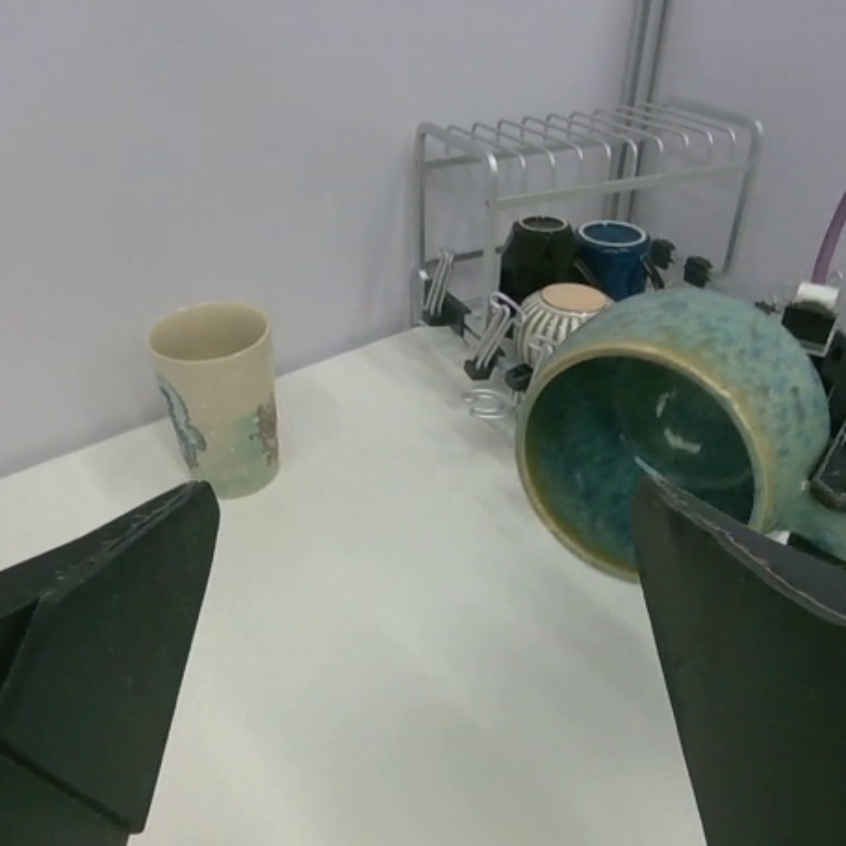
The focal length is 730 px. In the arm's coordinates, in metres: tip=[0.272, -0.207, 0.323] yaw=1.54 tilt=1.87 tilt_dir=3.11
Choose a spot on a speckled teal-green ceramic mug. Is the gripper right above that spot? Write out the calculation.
Speckled teal-green ceramic mug: at (663, 358)
Going straight down, the gripper lands: below the image
Offset right in the image: about 0.078 m
Offset up in the image: about 0.092 m
Image right, in the arm's axes = (cos(yaw), sin(yaw)) = (cos(1.54), sin(1.54)) = (0.031, 1.000)
Image up, in the arm's axes = (-sin(yaw), cos(yaw)) = (-1.000, 0.031)
Move = offset right * image right + offset up * image up = 0.078 * (0.031, 1.000) + 0.092 * (-1.000, 0.031) = (-0.090, 0.081) m
Target = tip + move = (0.272, -0.207) + (-0.090, 0.081) = (0.182, -0.126) m
Length of the move = sqrt((-0.090)^2 + 0.081^2) = 0.121 m
Lined up (within 0.02 m)? 0.121 >= 0.02, so no
